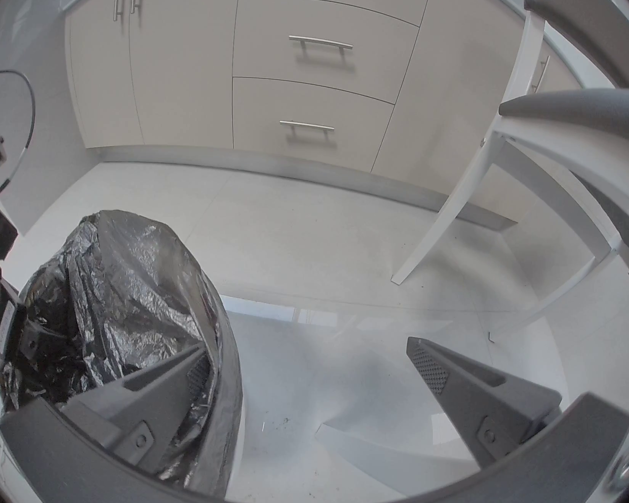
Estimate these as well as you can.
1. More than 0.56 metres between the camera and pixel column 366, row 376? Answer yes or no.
no
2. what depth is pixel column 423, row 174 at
0.584 metres
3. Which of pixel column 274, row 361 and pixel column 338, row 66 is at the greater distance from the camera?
pixel column 338, row 66
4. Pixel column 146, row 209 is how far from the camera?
0.481 metres
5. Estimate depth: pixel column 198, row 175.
0.631 metres
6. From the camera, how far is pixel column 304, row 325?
0.370 metres
